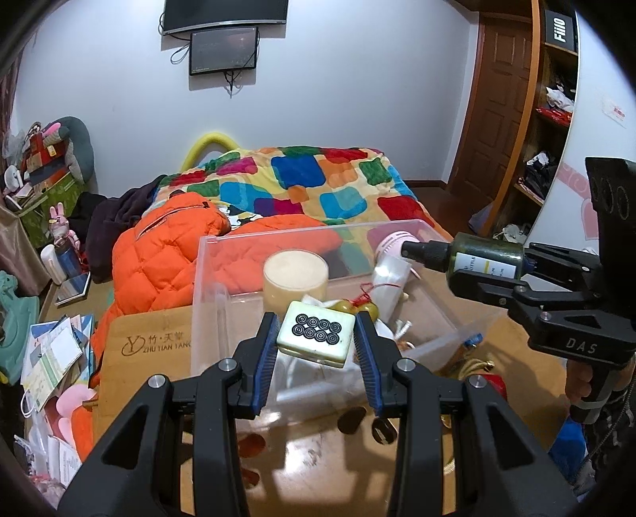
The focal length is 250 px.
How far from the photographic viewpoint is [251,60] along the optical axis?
102.2cm

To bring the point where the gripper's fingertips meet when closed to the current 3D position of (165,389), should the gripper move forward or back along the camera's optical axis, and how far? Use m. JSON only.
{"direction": "back", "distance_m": 0.071}

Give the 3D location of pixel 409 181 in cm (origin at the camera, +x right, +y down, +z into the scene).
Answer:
(87.1, -72.1, 215.4)

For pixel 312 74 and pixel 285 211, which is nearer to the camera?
pixel 285 211

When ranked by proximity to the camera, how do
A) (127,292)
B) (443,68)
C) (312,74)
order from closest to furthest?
1. (127,292)
2. (312,74)
3. (443,68)

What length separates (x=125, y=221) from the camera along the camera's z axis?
0.59 meters

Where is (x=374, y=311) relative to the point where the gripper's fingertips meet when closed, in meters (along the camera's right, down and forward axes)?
(0.037, 0.001, 0.024)

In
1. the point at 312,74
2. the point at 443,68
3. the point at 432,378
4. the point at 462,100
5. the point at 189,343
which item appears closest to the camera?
the point at 432,378

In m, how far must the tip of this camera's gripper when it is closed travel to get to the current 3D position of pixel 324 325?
0.02

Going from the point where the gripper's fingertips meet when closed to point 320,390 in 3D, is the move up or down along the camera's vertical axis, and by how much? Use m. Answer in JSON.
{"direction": "down", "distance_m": 0.036}

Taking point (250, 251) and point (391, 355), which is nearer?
point (391, 355)

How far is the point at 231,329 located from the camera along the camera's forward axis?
220 mm

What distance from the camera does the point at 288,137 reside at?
152.2 cm

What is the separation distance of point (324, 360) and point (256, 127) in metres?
1.62

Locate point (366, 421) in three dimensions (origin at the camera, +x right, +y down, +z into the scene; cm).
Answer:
(3.8, 13.0, 15.8)

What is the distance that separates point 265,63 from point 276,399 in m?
1.64

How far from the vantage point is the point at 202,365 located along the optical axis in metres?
0.11

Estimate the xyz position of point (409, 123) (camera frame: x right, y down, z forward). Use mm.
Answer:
(767, -1116, 1734)

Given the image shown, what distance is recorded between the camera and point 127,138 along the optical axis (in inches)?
41.46

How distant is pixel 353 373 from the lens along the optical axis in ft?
0.41

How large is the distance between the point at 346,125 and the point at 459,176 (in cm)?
126.2

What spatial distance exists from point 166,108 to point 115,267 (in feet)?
4.42

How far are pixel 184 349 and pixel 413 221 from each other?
0.29m

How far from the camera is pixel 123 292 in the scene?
26.5 cm

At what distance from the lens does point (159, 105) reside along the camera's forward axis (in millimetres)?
1032

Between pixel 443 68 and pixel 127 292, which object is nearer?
pixel 127 292

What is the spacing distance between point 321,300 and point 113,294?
2.407 feet
